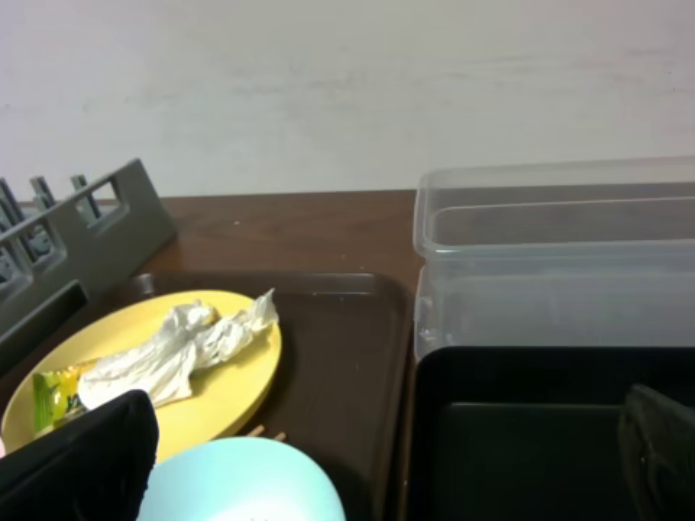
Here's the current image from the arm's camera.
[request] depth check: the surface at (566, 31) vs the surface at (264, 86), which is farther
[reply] the surface at (264, 86)
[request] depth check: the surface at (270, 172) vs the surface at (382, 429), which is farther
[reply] the surface at (270, 172)
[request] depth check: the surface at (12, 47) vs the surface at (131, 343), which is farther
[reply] the surface at (12, 47)
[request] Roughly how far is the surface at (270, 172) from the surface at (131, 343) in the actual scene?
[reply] ~327 millimeters
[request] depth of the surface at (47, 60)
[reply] ~636 millimeters
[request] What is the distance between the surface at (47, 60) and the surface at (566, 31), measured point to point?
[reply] ~648 millimeters
